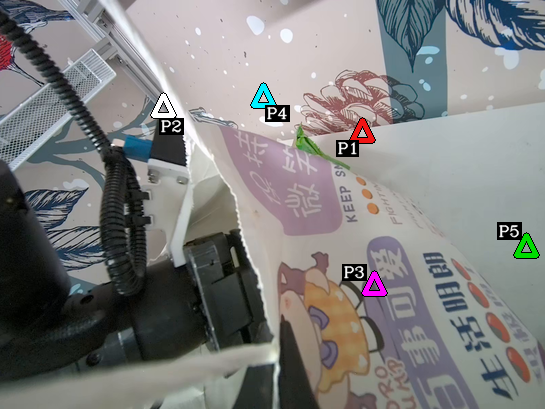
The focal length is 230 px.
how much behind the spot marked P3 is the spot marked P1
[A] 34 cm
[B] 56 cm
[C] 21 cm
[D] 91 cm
A
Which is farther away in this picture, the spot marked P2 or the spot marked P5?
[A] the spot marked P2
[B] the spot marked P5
A
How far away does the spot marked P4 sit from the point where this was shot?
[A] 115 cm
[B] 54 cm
B
